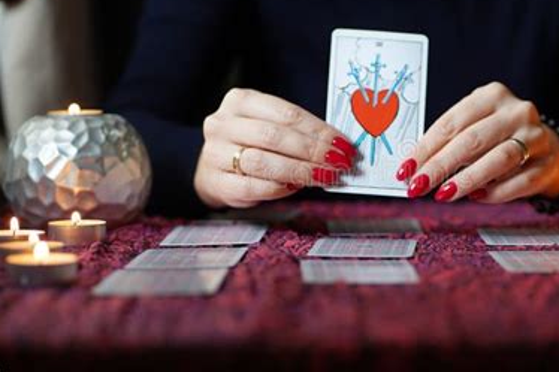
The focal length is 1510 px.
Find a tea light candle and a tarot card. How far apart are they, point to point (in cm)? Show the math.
Tea light candle: pixel (42, 268), depth ≈ 86.3 cm
Tarot card: pixel (377, 103), depth ≈ 106.0 cm
Difference in the image plane ≈ 21.9 cm
Depth difference = 106.0 - 86.3 = 19.7 cm
Distance = √(difference in the image plane² + depth difference²) = √(21.9² + 19.7²) = 29.5 cm
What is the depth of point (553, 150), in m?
1.12
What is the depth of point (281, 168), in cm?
106.2
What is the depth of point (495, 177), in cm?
107.0
